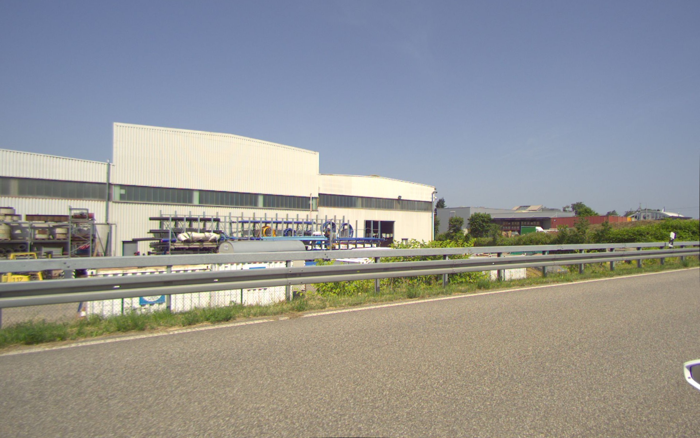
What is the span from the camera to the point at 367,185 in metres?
46.7

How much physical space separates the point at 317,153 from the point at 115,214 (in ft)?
69.7

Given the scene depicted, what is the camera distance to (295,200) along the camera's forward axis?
4103cm

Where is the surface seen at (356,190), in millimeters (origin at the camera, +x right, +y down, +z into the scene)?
(426, -3768, 45726)

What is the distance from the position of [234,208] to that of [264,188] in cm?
389

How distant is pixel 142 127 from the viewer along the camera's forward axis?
106 ft

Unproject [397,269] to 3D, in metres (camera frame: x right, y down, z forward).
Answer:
(0.94, 0.95, 7.51)

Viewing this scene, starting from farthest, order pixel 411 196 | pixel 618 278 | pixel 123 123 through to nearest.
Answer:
pixel 411 196 > pixel 123 123 > pixel 618 278

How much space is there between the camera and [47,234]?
2846 cm

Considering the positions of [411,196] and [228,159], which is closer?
[228,159]

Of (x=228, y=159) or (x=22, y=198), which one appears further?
(x=228, y=159)

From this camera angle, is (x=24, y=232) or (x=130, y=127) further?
(x=130, y=127)

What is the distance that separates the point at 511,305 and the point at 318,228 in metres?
31.1

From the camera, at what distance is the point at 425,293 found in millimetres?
7245

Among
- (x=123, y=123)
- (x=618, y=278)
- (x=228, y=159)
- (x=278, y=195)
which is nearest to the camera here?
(x=618, y=278)

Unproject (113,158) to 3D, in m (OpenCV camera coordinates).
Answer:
(-20.72, -5.22, 31.15)

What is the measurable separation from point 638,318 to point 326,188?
38580 millimetres

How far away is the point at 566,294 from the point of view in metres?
7.43

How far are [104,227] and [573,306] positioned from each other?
3492 cm

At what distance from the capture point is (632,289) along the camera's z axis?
26.9ft

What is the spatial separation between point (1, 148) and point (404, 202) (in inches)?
1621

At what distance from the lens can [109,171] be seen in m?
31.0

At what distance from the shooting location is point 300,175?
4129 centimetres
